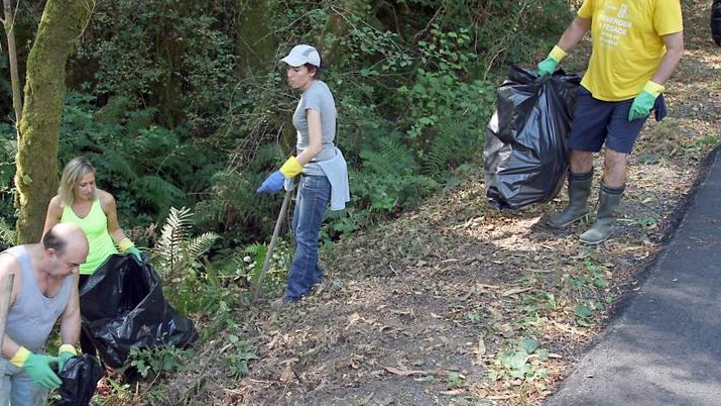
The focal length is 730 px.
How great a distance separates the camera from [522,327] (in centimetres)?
422

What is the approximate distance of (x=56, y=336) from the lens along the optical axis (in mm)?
5681

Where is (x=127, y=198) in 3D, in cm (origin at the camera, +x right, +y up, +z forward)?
(-269, 5, 839)

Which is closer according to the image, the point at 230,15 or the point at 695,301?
the point at 695,301

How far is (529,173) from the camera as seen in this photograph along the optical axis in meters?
5.32

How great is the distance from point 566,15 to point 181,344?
869 cm

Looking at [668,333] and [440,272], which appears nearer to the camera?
[668,333]

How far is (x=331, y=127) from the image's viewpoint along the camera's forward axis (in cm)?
483

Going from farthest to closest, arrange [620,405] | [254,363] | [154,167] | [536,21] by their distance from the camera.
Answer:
[536,21] → [154,167] → [254,363] → [620,405]

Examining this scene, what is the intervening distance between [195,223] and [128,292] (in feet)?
9.73

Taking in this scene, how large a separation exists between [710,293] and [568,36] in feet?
6.62

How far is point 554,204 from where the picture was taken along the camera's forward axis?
5.86m

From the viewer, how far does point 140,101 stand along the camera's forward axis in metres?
10.1

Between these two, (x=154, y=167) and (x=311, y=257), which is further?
(x=154, y=167)

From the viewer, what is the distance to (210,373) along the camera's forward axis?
4.31m

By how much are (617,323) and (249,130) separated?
489cm

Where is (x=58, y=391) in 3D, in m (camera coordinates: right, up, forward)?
(-1.54, -0.96, 3.71)

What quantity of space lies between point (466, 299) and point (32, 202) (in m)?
3.98

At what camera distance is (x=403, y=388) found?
12.3 ft

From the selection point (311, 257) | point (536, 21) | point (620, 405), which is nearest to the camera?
point (620, 405)

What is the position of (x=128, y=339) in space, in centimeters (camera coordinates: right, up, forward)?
(-142, -84, 446)

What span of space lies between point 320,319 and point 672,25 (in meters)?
2.86

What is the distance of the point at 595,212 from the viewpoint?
559 centimetres
